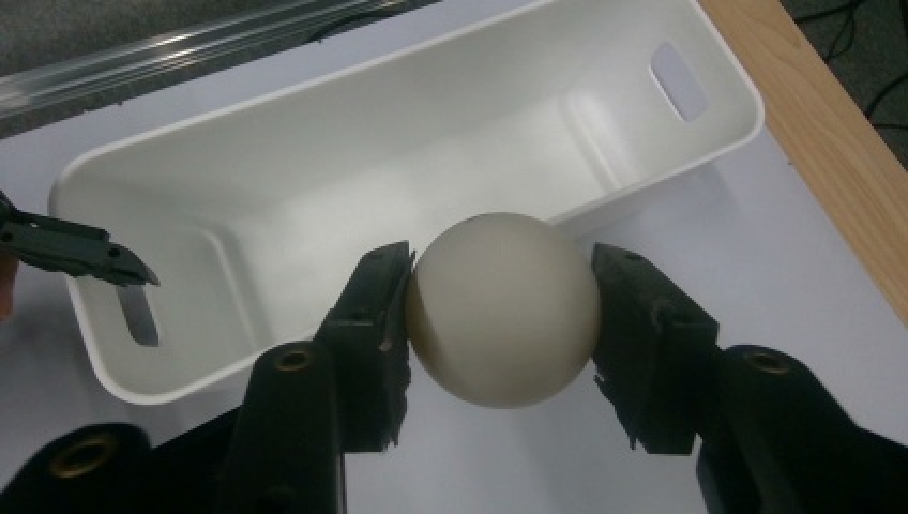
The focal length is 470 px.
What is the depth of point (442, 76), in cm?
22.3
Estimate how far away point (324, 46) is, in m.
0.307
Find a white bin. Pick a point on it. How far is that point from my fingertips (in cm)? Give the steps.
Where the fingertips would meet: at (490, 283), depth ≈ 11.2 cm
White bin: at (521, 116), depth ≈ 29.4 cm
Ahead = object depth - fingertip depth = 29.4 - 11.2 = 18.2 cm
Right of the fingertips ≈ 3.4 cm
Down from the fingertips ≈ -9.5 cm
Distance = sqrt(ahead^2 + right^2 + down^2) = sqrt(18.2^2 + 3.4^2 + (-9.5)^2) = 20.8 cm
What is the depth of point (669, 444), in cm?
7.7
